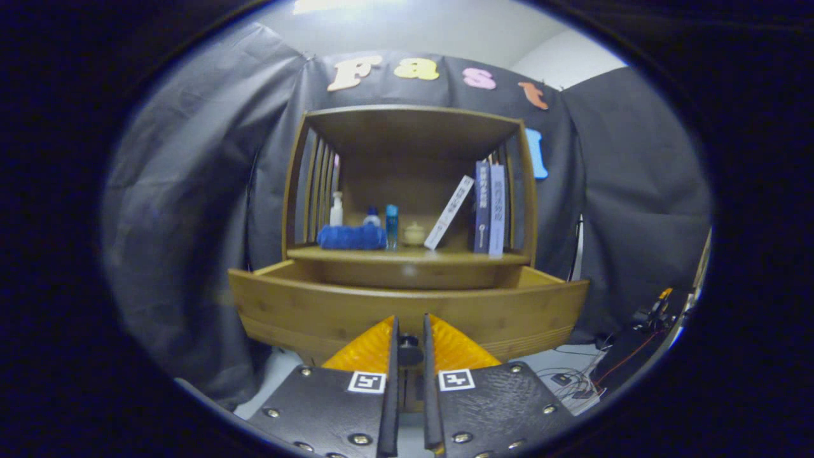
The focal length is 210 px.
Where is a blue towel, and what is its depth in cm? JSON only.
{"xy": [340, 237], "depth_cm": 47.2}
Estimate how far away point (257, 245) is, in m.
0.632
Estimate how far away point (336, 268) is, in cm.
46.1
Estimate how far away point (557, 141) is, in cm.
82.0
